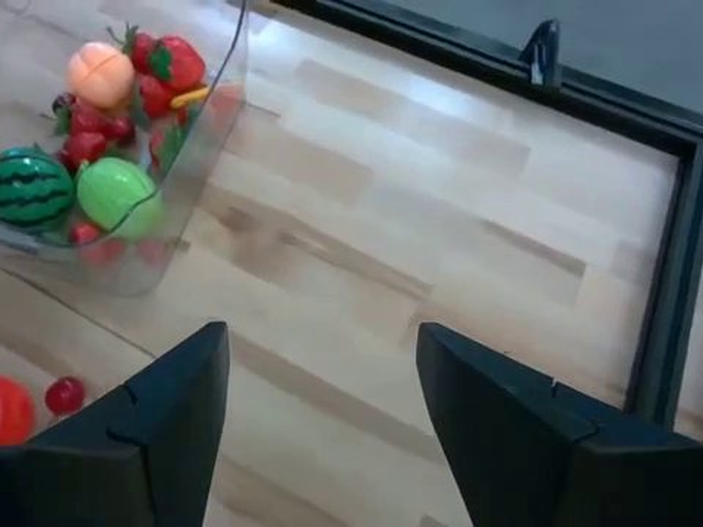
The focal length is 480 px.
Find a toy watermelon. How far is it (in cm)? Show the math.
Position in the image: (27, 186)
Endpoints: (6, 149), (43, 223)
Apparent size = √((43 - 6)² + (223 - 149)²) = 83 px
Real size ≈ 5.6 cm
Distance = focal length · real size / apparent size = 480 · 5.6 / 83 = 32.4 cm
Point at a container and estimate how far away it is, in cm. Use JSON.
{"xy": [191, 174], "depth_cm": 37.4}
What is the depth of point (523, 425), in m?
0.07
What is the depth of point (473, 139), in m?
0.42
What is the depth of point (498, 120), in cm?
42.5
